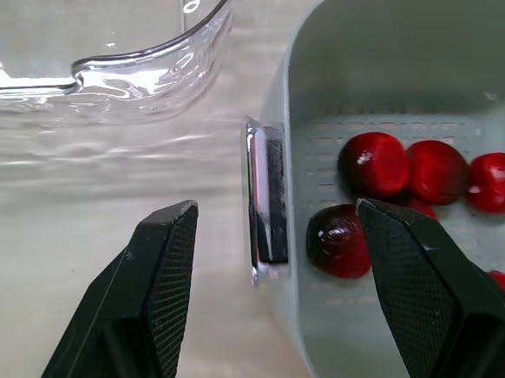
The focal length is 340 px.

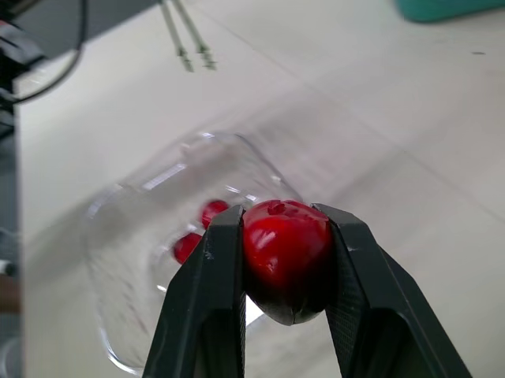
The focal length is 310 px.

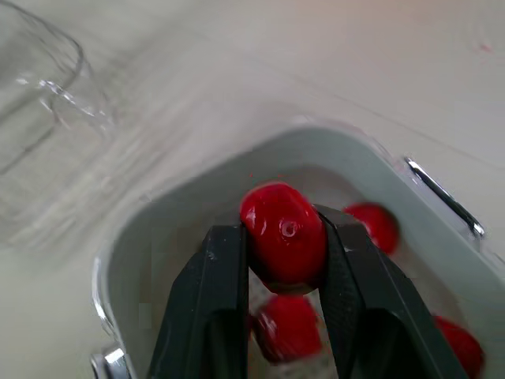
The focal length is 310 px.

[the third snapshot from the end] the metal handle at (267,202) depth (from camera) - 9.4 cm
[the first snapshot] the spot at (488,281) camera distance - 6.2 cm
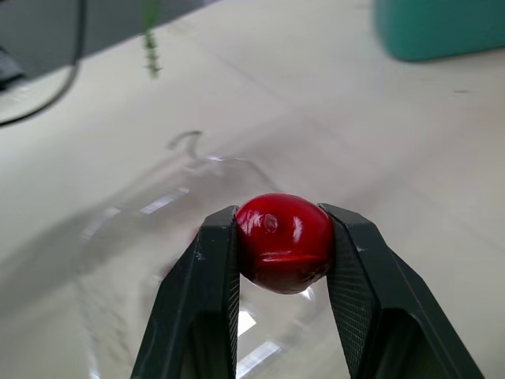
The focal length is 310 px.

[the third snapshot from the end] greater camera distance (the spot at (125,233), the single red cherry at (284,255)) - The spot at (125,233)
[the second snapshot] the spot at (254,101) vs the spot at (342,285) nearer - The spot at (342,285)
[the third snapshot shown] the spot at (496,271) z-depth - 11.8 cm
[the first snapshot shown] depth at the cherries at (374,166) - 14.7 cm
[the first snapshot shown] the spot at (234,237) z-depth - 15.5 cm
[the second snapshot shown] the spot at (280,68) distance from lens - 41.0 cm
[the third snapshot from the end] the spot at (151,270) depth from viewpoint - 28.2 cm
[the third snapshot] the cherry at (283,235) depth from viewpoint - 7.6 cm
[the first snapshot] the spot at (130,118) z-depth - 15.4 cm
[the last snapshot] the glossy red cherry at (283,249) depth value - 7.9 cm
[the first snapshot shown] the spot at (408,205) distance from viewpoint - 15.6 cm
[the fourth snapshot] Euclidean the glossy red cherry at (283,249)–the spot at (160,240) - 24.8 cm
